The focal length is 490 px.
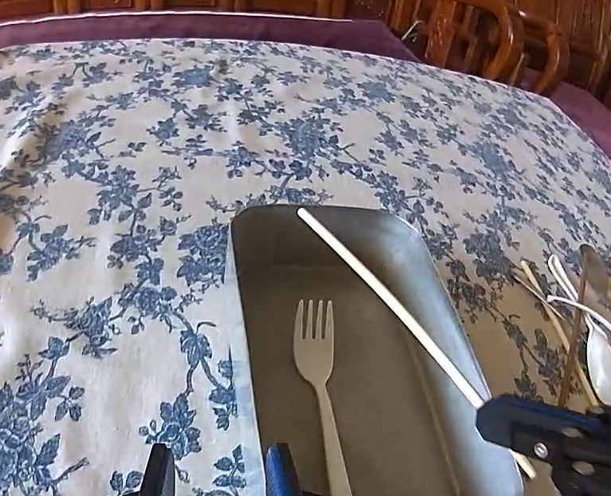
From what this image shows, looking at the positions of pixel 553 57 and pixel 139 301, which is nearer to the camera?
pixel 139 301

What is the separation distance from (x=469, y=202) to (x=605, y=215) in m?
0.237

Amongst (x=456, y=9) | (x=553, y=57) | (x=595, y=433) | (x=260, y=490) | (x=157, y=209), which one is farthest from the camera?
(x=456, y=9)

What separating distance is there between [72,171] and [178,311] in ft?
0.581

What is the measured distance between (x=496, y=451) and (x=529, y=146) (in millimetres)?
521

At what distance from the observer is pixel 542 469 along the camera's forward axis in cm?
26.2

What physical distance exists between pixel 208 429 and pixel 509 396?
5.95 inches

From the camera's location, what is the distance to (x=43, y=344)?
0.828ft

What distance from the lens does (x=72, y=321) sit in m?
0.269

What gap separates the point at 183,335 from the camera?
28.0 centimetres

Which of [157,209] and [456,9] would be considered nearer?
[157,209]

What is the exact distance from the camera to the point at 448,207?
0.446 metres

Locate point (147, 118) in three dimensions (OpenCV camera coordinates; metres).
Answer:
(-0.152, -0.134, 0.464)

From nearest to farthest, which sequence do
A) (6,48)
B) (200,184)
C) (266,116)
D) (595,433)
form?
(595,433) → (200,184) → (266,116) → (6,48)

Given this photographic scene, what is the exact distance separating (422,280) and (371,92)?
0.382m

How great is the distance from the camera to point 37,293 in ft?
0.918

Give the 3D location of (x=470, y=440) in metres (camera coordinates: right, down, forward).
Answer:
(0.092, 0.099, 0.240)

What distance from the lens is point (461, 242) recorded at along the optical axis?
41.0 cm

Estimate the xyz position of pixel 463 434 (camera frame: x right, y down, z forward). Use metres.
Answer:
(0.090, 0.097, 0.246)

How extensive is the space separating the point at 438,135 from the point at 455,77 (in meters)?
0.268

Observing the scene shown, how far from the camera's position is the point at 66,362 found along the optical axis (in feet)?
0.814

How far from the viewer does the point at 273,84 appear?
1.879 feet

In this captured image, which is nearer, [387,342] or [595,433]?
[595,433]
